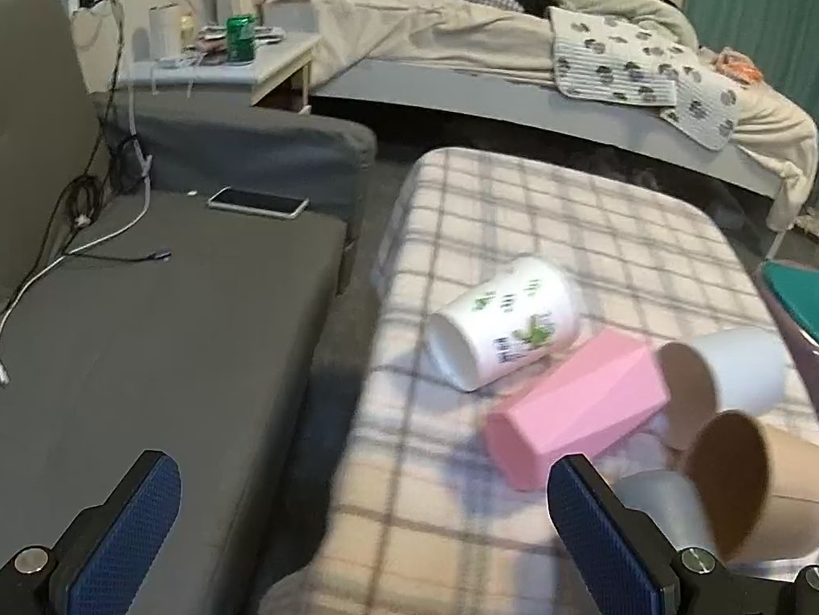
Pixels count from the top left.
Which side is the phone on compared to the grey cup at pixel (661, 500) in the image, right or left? Left
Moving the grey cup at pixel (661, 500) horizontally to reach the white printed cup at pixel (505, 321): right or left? Left
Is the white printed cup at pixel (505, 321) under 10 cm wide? Yes
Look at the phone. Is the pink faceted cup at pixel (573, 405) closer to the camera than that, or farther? Closer
